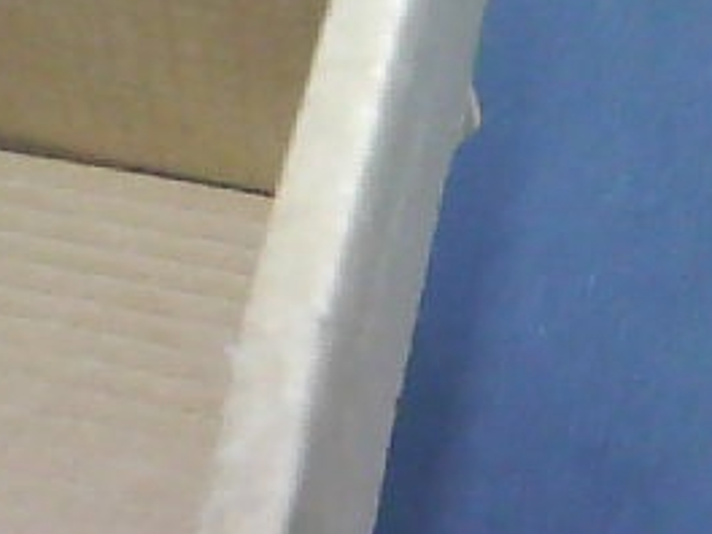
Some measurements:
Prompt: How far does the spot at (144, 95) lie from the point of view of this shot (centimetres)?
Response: 30.7 cm.

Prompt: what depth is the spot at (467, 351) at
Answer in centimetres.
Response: 48.0 cm.

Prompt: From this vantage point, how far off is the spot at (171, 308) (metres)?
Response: 0.321 m.

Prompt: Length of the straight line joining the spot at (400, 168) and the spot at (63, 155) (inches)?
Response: 8.9 in.

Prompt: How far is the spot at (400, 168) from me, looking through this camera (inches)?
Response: 4.8 in.

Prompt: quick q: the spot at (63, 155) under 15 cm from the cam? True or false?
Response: False.

